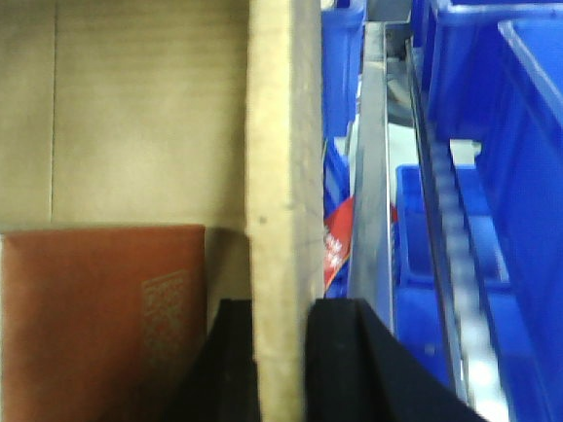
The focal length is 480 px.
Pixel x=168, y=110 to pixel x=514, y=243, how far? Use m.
0.297 m
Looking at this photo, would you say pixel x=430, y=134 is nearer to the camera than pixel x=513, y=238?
no
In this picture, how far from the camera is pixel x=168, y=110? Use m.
0.237 m
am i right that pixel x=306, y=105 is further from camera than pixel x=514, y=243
no
